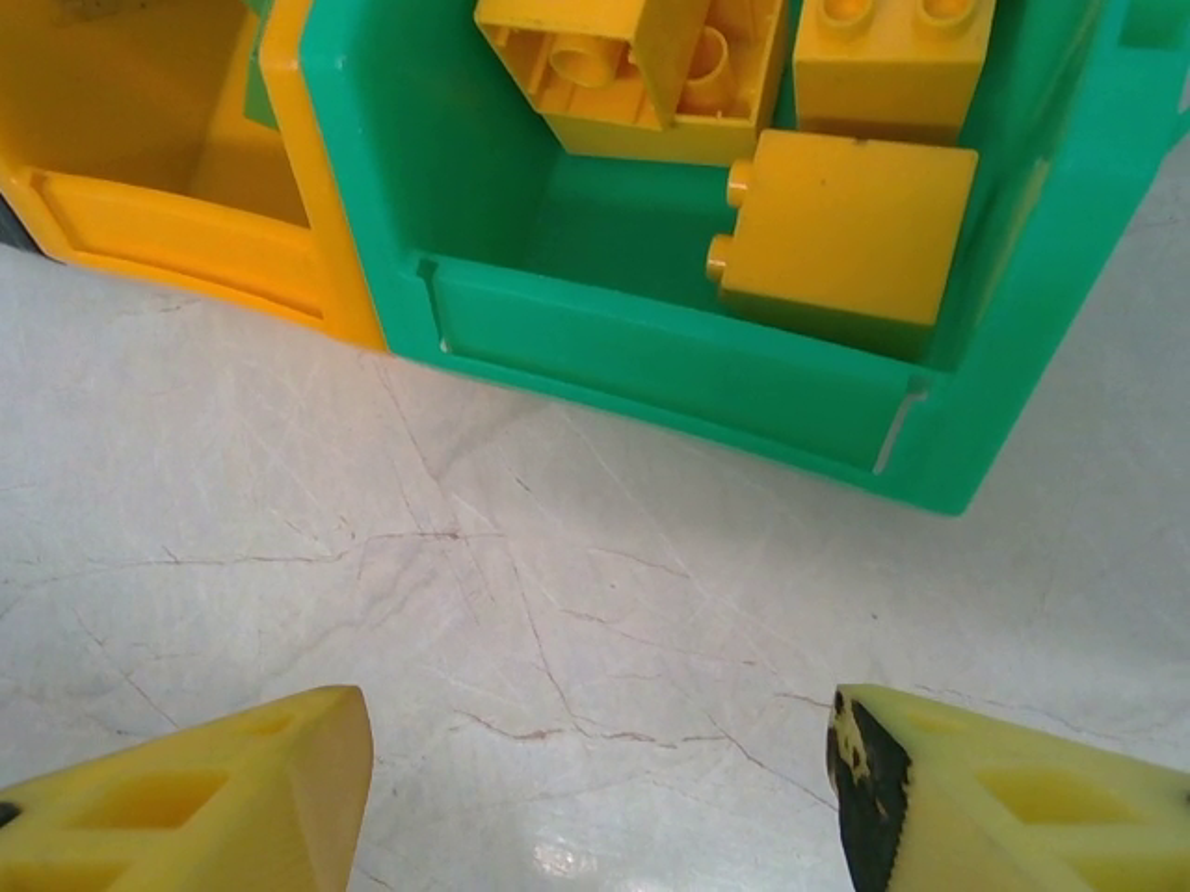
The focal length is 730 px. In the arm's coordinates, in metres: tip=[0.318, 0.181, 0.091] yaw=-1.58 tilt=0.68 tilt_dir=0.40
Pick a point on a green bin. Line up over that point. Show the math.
Green bin: at (452, 186)
Where the gripper would land: (703, 650)
Offset right in the picture ≈ -0.038 m
Offset up in the picture ≈ 0.096 m
Picture right, in the arm's axes = (cos(yaw), sin(yaw)) = (cos(-1.58), sin(-1.58)) = (-0.009, -1.000)
Picture up, in the arm's axes = (-sin(yaw), cos(yaw)) = (1.000, -0.009)
Move = offset right × picture right + offset up × picture up = -0.038 × (-0.009, -1.000) + 0.096 × (1.000, -0.009) = (0.096, 0.037) m
Target = tip + move = (0.318, 0.181) + (0.096, 0.037) = (0.414, 0.218) m
Length of the move = √(0.096² + 0.037²) = 0.103 m
Lined up already (within 0.02 m)? 0.103 ≥ 0.02, so no
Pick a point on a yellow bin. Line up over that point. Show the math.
Yellow bin: at (179, 212)
Where the gripper would land: (703, 650)
Offset right in the picture ≈ -0.111 m
Offset up in the picture ≈ 0.103 m
Picture right, in the arm's axes = (cos(yaw), sin(yaw)) = (cos(-1.58), sin(-1.58)) = (-0.009, -1.000)
Picture up, in the arm's axes = (-sin(yaw), cos(yaw)) = (1.000, -0.009)
Move = offset right × picture right + offset up × picture up = -0.111 × (-0.009, -1.000) + 0.103 × (1.000, -0.009) = (0.104, 0.110) m
Target = tip + move = (0.318, 0.181) + (0.104, 0.110) = (0.422, 0.291) m
Length of the move = √(0.104² + 0.110²) = 0.151 m
Lined up already (within 0.02 m)? 0.151 ≥ 0.02, so no
